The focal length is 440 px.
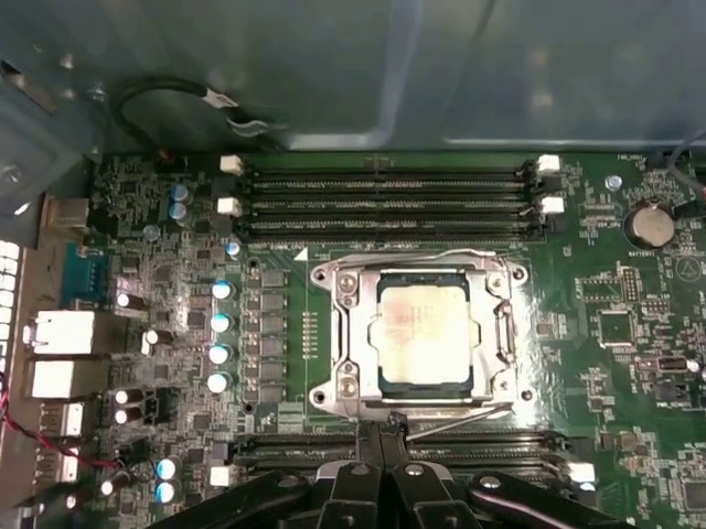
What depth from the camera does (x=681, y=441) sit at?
0.20 meters

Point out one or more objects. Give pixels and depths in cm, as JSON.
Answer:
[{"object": "cpu", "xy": [425, 331], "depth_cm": 19.7}, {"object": "green motherboard", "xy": [618, 364], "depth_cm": 20.3}]

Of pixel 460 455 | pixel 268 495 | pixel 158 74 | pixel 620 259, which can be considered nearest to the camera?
pixel 268 495

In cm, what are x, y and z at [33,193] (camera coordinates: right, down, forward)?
(-11.9, -2.9, 16.2)

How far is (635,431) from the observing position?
0.20m

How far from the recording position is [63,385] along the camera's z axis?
172 mm

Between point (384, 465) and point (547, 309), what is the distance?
0.12 meters

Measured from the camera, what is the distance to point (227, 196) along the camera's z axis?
0.655 ft

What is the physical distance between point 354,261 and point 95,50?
0.420 feet

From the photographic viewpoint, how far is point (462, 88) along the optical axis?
0.17 m

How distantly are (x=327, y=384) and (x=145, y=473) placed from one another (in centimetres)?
9.0

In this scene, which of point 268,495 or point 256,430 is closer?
point 268,495

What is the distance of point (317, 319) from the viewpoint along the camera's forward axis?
0.20 meters

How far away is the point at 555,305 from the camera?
20.8 centimetres

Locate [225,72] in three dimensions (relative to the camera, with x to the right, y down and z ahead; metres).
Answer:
(-0.047, -0.074, 0.163)

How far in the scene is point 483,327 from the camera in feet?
0.65
